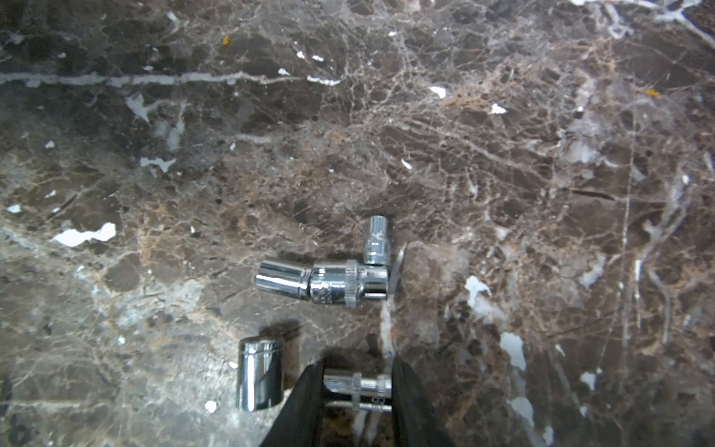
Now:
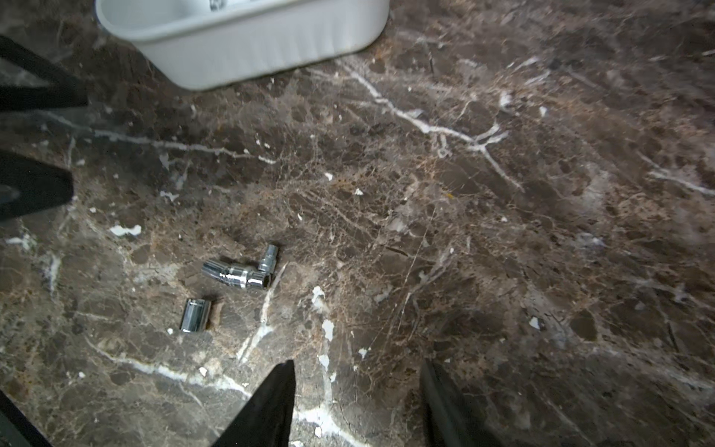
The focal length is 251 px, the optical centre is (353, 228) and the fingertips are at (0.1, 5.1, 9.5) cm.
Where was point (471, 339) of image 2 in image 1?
out of view
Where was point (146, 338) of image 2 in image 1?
[164, 429]
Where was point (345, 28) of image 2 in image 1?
out of view
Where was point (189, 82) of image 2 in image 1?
out of view
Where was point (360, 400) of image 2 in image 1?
out of view
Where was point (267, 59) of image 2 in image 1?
out of view
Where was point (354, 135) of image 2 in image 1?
[464, 24]
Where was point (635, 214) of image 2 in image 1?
out of view
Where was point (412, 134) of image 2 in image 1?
[558, 10]
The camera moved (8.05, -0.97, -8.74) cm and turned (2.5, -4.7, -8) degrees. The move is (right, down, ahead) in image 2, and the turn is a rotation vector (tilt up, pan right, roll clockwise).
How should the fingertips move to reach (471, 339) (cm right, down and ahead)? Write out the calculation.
In image 1: out of view, so can't triangulate
Depth ≈ 16.7 cm
Right of the camera ≈ 7.8 cm
Down from the camera ≈ 6.9 cm
From the fingertips = (right, down, depth) - fingertips = (7.8, 6.9, 16.7) - (0.1, 5.1, 9.5) = (7.7, 1.8, 7.2) cm
Between the fingers? no
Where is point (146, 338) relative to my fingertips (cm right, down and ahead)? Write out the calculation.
In image 1: (164, 429)
Lens distortion: small
Without the rotation = (164, 429) rotated by (-2.5, 4.7, 8) degrees = (163, 408)
Parallax in y = 408 - 338 = 70 px
Pixels from centre = 408 - 228 = 180 px
Depth = (focal length * move down - pixels from centre * move ahead) / parallax = (251 * (-0.97) - 180 * (-8.74)) / 70 = (-243.47 - (-1573.2)) / 70 = 1329.73 / 70 = 19.0 cm
Right of the camera ≈ -15.8 cm
Down from the camera ≈ 7.7 cm
From the fingertips = (right, down, depth) - fingertips = (-15.8, 7.7, 19.0) - (0.1, 5.1, 9.5) = (-15.9, 2.6, 9.5) cm
Between the fingers? no
